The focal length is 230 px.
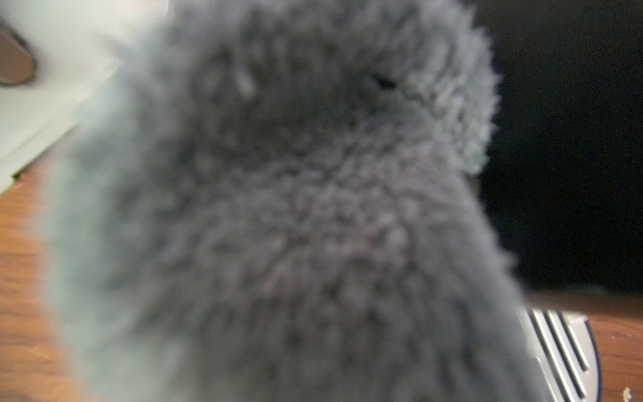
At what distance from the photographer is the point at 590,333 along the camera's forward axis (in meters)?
0.165
